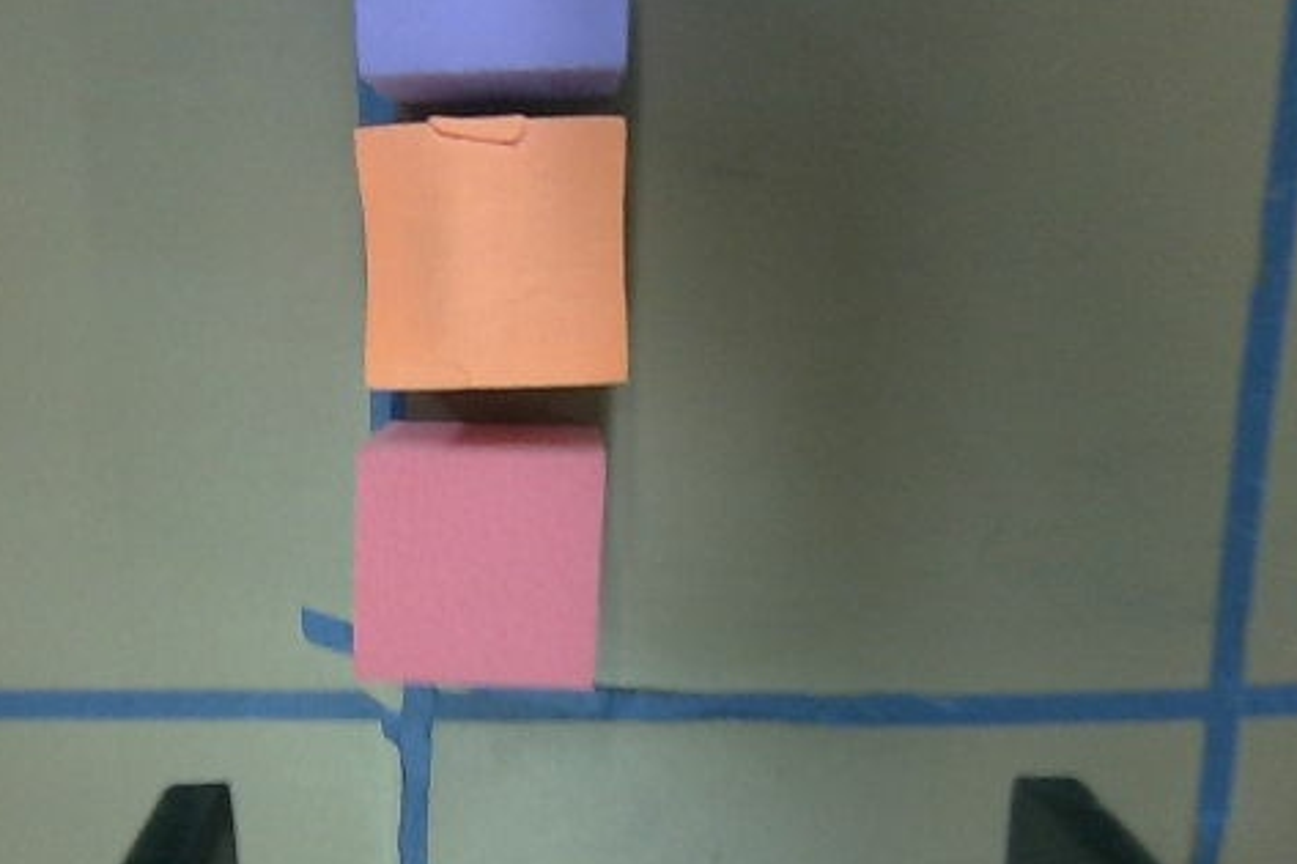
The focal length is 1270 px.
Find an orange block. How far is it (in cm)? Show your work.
Pixel: (492, 209)
Edge pixels: (490, 119), (494, 388)
Size in the image = sqrt((494 - 490)^2 + (388 - 119)^2) = 269 px
Real size ≈ 6.2 cm
Distance from the camera = focal length * real size / size in the image = 1270 * 6.2 / 269 = 29.3 cm
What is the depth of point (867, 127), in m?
0.337
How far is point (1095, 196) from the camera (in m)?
0.338
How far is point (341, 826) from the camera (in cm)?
37.8
